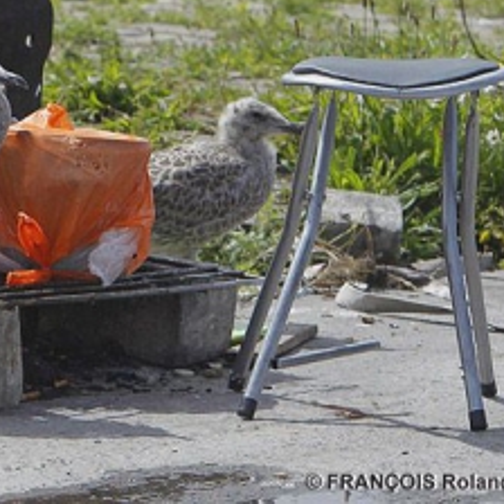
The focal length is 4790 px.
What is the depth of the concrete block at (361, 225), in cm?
1667.2
